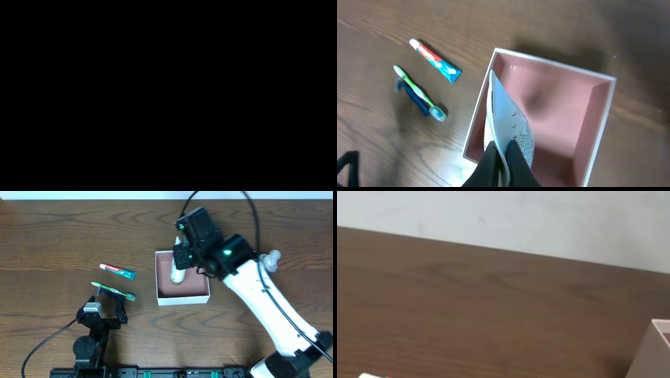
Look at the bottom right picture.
The photo places the surface at (347, 236) at a depth of 56.6 cm.
The photo places the surface at (531, 243) at a depth of 62.0 cm.
Comparing the surface at (406, 319) and the surface at (518, 194), the more distant object is the surface at (518, 194).
The camera's distance to the surface at (567, 299) comes out to 52.0 cm.
Of the surface at (347, 287) and the surface at (516, 281), the one in front from the camera's view is the surface at (347, 287).
